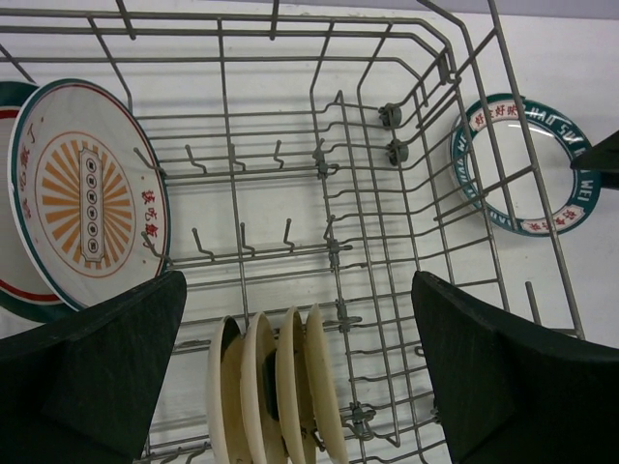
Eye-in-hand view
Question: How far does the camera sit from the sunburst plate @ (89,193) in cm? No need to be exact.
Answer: 31 centimetres

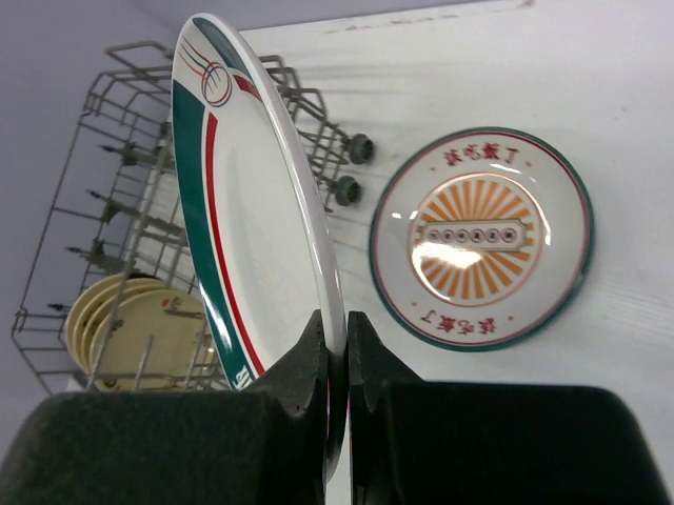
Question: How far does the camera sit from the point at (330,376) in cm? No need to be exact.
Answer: 10 centimetres

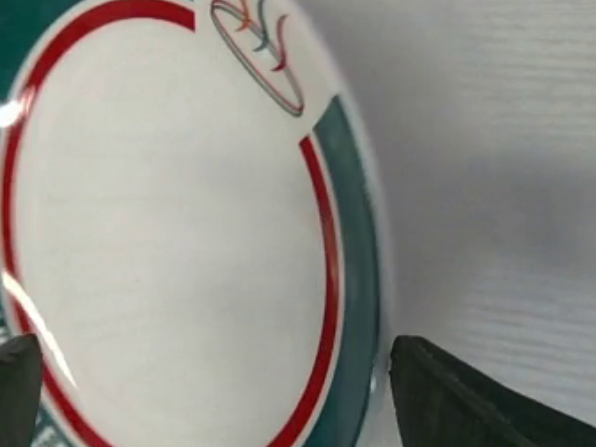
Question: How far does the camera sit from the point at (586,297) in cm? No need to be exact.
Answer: 19 centimetres

